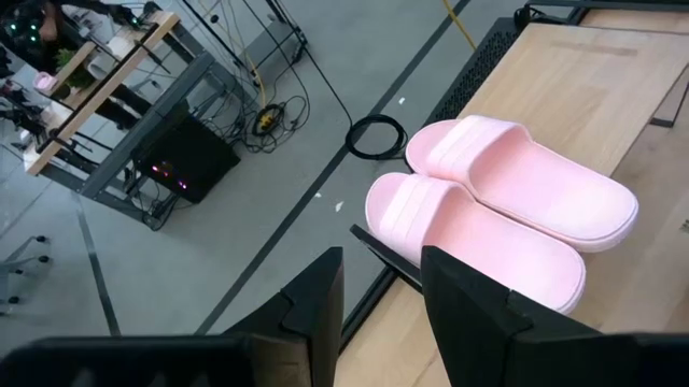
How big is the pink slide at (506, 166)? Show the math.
True size: about 24.4 cm
Edge pixels: (426, 128), (631, 227)
Size in the image = sqrt((631 - 426)^2 + (227 - 128)^2) = 228 px
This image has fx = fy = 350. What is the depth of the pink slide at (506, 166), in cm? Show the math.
Distance = focal length * true size / size in the image = 350 * 24.4 / 228 = 37.5 cm
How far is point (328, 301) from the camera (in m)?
0.08
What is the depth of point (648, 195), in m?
0.46
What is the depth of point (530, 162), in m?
0.37
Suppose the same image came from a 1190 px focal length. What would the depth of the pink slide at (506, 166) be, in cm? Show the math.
Distance = focal length * true size / size in the image = 1190 * 24.4 / 228 = 127.4 cm
